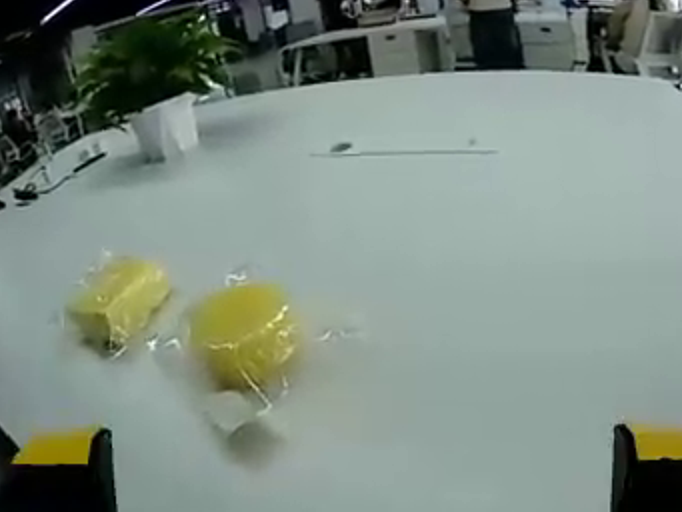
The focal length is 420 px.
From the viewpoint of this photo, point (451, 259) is 37.0 cm away.
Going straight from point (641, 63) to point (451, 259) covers 247.8 cm.
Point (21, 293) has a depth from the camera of 49.8 cm.
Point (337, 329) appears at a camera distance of 32.3 cm.
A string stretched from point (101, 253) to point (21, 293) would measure 15.1 cm.
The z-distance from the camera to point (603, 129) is 59.6 cm.
